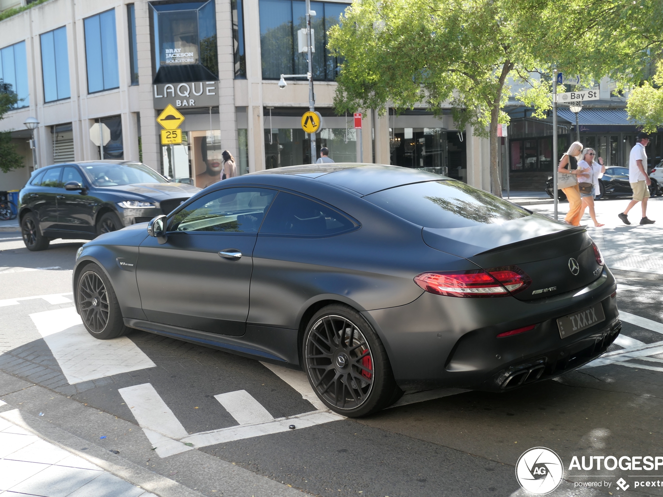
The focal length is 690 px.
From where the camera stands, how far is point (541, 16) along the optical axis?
15115mm

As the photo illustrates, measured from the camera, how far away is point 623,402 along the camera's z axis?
4291 millimetres

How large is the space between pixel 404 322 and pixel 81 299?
375 centimetres

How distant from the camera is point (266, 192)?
4.89m

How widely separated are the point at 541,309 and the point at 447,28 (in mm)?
19596

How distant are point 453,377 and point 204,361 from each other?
2486mm

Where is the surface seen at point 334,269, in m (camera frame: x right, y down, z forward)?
(0.02, 0.13, 4.16)

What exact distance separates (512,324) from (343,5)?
26.9m

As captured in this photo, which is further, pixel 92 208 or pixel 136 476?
pixel 92 208

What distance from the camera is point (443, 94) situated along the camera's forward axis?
24.2 m

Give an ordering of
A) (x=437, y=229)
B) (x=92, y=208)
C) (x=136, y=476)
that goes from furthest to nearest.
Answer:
(x=92, y=208) → (x=437, y=229) → (x=136, y=476)

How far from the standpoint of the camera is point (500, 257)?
12.4 ft

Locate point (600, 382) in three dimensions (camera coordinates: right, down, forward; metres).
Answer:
(1.82, 0.91, 4.70)

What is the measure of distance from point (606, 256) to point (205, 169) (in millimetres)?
20277

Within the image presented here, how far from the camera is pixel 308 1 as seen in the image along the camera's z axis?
24505 millimetres

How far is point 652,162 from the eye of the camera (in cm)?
4166

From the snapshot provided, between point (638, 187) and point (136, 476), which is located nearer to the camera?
point (136, 476)

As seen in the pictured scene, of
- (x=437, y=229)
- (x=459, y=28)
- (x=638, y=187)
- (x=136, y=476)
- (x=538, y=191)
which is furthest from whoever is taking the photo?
(x=538, y=191)

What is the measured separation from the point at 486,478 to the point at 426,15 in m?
21.5

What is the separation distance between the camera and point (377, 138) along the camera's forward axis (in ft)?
98.8

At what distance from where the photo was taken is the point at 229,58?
27.1m

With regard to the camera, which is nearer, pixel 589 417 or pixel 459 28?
pixel 589 417

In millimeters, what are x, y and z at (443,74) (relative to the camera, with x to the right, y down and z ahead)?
(3876, -6022, 23901)
